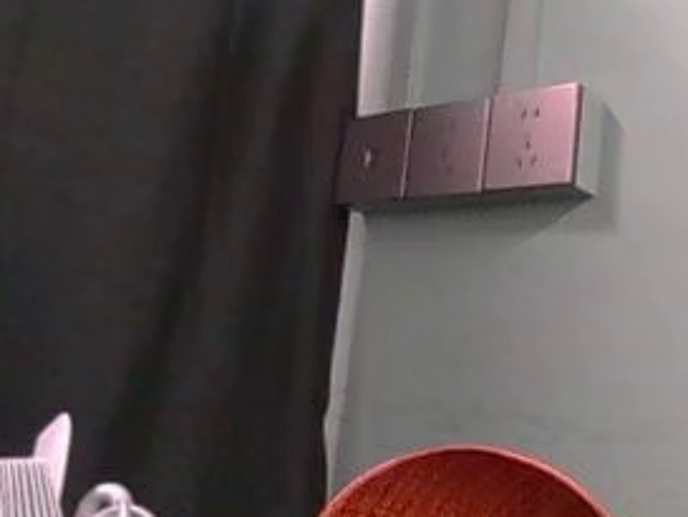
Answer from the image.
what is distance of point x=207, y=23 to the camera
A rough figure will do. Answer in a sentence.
Looking through the camera, point x=207, y=23 is about 0.93 metres away.
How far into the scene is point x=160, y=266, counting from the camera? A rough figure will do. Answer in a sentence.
Point x=160, y=266 has a depth from the camera of 0.90 metres.
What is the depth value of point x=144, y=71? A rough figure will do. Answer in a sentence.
The depth of point x=144, y=71 is 0.90 metres.
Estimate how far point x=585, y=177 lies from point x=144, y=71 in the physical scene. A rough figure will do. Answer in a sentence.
Point x=144, y=71 and point x=585, y=177 are 0.40 metres apart.
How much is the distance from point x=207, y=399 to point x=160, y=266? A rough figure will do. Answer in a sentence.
As the crow flies, point x=207, y=399 to point x=160, y=266 is 0.13 metres.
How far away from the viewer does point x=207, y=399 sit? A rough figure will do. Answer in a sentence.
Looking through the camera, point x=207, y=399 is about 0.91 metres away.
